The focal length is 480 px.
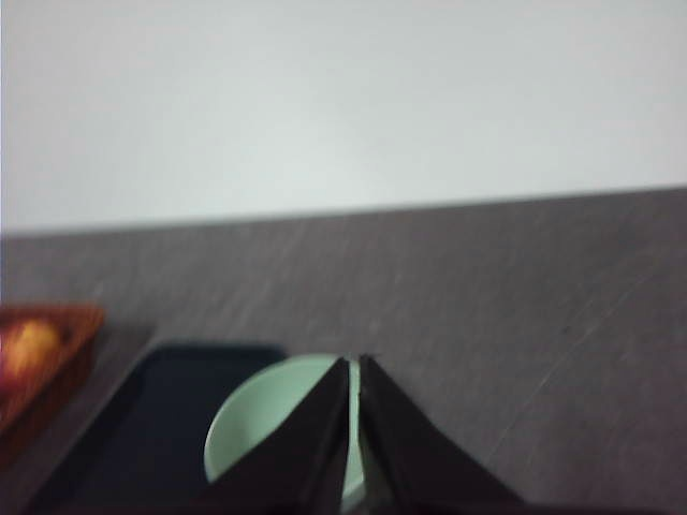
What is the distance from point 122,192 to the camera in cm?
83.1

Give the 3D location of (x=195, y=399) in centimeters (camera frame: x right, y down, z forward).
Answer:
(-14.8, 13.6, 46.1)

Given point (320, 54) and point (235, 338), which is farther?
point (320, 54)

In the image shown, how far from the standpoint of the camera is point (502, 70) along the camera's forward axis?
623 millimetres

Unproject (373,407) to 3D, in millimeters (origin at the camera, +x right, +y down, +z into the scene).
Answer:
(4, 30, 96)

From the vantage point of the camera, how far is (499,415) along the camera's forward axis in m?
0.398

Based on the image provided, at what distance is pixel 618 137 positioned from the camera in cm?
64.2

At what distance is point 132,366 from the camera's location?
1.694 ft

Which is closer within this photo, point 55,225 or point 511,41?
point 511,41

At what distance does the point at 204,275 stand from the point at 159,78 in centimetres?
30.0

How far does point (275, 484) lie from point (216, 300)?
0.561m

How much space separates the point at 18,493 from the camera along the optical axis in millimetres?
405

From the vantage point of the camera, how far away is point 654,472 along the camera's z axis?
337 millimetres

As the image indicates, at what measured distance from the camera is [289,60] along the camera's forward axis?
66.5 centimetres

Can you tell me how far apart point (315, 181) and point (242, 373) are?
0.363 meters

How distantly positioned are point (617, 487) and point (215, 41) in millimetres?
675

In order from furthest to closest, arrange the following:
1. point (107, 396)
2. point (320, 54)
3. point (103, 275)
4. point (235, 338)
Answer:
point (103, 275)
point (320, 54)
point (235, 338)
point (107, 396)

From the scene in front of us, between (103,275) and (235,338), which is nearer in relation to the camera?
(235,338)

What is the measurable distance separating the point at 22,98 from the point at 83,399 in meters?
0.543

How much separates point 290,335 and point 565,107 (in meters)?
0.455

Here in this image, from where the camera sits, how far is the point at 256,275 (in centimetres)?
64.4

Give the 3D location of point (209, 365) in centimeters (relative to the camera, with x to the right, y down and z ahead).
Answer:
(-14.7, 11.3, 50.1)

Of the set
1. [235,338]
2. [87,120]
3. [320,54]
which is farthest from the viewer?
[87,120]
